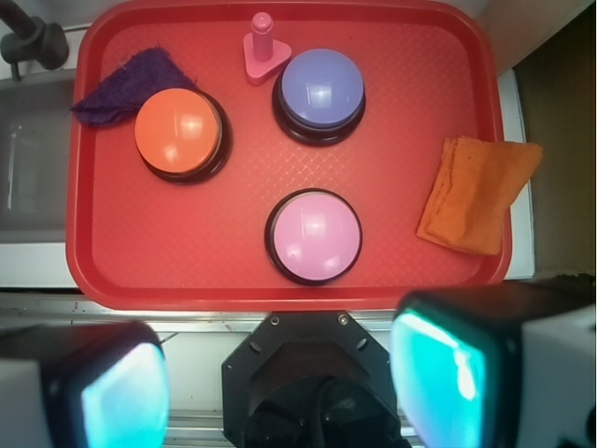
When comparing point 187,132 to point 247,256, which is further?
point 247,256

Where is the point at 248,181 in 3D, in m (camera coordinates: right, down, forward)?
(-0.046, -0.039, 0.288)

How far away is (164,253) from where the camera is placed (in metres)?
0.28

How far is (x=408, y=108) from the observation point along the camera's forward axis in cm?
30.5

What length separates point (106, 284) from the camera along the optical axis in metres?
0.27

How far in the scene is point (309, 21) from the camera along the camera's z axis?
304 millimetres

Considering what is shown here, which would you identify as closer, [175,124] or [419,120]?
[175,124]

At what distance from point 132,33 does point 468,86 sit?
0.35 meters

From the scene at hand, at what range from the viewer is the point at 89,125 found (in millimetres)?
275

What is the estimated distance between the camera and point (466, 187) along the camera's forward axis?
28.9 centimetres

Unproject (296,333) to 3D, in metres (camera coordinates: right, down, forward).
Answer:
(-0.001, 0.095, 0.265)

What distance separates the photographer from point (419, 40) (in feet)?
1.02

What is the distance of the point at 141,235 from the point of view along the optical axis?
0.28 m

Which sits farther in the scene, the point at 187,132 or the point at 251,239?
the point at 251,239

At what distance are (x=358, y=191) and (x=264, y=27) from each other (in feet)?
0.54

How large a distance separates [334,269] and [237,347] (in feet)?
0.35

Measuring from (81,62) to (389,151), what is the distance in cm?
31.2

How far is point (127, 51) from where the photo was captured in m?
0.29

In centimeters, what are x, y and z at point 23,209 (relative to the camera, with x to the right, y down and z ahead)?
(-27.0, -1.4, 27.3)

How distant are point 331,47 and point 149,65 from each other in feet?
0.58

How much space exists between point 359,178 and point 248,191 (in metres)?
0.11
